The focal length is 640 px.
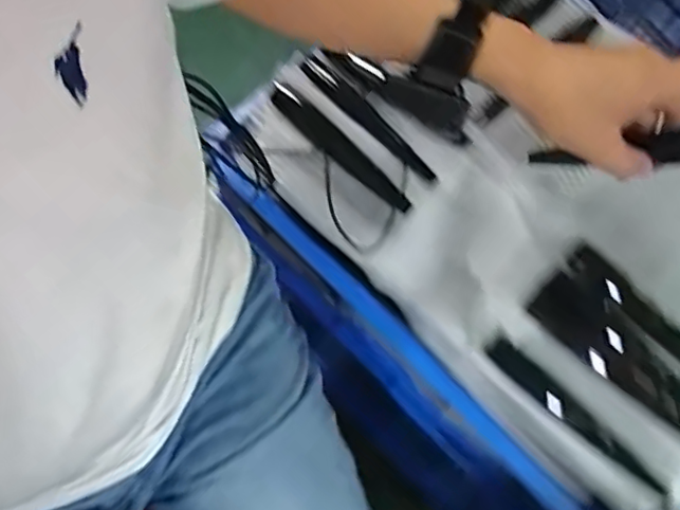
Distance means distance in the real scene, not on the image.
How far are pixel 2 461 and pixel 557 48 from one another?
45.2 centimetres

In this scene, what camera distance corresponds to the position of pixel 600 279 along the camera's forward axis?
0.55 m

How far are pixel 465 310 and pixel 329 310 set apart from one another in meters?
0.24

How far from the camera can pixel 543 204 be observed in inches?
22.65

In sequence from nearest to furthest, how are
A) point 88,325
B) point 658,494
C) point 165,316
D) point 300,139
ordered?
point 88,325
point 165,316
point 658,494
point 300,139

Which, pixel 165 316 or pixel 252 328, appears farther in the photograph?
pixel 252 328

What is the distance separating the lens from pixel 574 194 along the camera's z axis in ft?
1.89

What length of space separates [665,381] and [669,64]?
25.3 centimetres

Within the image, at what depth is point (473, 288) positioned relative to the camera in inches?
21.09

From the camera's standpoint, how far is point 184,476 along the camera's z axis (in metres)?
0.54

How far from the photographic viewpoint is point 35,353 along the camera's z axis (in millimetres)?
311

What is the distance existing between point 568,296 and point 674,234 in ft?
0.36

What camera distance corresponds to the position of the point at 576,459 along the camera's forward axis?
53.9 centimetres

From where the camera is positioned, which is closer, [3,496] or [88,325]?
[88,325]

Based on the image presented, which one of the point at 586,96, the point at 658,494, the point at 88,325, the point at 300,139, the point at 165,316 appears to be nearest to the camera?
the point at 88,325

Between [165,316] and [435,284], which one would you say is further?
[435,284]

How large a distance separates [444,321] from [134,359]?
28.0cm

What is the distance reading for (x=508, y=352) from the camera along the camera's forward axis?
55.4 centimetres

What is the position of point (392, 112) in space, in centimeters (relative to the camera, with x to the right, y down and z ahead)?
(5.0, -13.5, 60.5)

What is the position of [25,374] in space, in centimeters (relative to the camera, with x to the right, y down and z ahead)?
(-15.5, 5.9, 31.6)

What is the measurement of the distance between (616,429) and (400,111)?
13.18 inches

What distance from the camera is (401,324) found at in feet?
2.06

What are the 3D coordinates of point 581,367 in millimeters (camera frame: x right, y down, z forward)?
(201, 94, 530)
